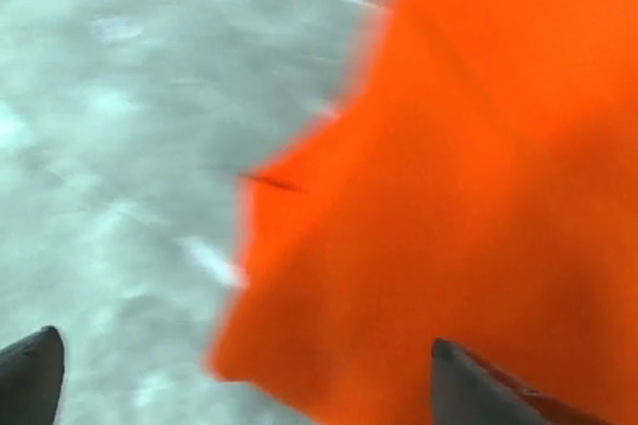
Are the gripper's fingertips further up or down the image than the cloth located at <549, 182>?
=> down
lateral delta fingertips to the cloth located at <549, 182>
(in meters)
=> right: 0.080 m
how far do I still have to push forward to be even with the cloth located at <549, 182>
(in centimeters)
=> 4.8 cm
